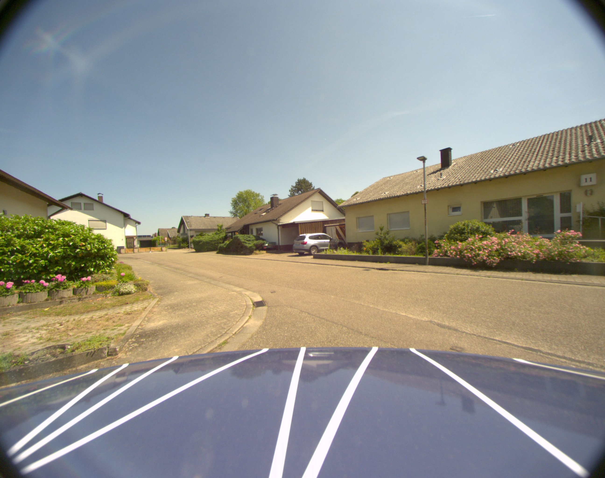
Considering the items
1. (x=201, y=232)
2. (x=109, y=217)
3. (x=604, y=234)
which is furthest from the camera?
(x=201, y=232)

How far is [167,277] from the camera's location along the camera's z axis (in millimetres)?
10367

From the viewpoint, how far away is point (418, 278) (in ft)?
24.4

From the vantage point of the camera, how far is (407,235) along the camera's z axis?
47.4 ft

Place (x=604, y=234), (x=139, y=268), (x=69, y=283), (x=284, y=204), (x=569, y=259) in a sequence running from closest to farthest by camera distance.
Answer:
(x=69, y=283) → (x=569, y=259) → (x=604, y=234) → (x=139, y=268) → (x=284, y=204)

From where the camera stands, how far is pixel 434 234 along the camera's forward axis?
1309 cm

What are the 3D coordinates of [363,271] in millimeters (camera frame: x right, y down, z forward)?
(2727, 1362, 9655)

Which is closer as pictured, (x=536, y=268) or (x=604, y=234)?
(x=536, y=268)

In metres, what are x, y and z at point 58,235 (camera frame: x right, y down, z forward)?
(-6.43, -0.14, 5.58)

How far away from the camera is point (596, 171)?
8.39m

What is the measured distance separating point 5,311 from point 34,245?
1808 mm

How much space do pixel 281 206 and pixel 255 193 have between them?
52894mm

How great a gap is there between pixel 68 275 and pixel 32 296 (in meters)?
0.83

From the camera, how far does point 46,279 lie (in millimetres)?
5318

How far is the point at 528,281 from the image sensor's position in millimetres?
6424

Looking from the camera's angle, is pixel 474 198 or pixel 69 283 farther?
pixel 474 198

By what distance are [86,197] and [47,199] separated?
29.2m

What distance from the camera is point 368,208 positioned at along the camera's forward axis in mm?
16682

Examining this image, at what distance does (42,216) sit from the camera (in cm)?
1299

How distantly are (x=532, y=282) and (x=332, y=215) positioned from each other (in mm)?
20994

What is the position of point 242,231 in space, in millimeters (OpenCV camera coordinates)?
(-8984, -1391, 31092)

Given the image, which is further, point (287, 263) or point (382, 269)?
point (287, 263)

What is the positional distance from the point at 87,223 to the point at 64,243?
125 feet
